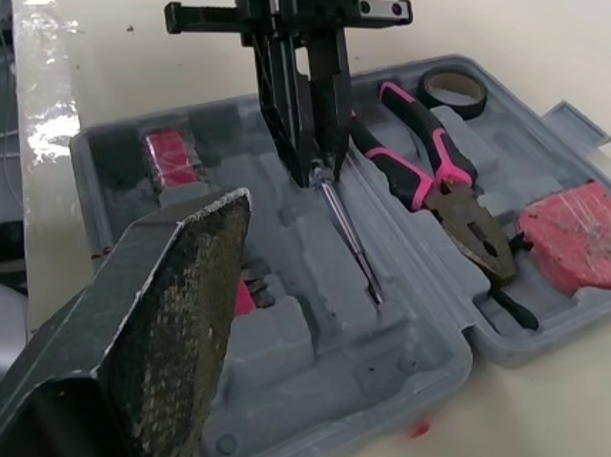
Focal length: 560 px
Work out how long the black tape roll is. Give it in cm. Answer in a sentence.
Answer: It comes to about 4.3 centimeters.
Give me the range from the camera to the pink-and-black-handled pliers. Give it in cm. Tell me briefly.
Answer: About 27.8 centimeters.
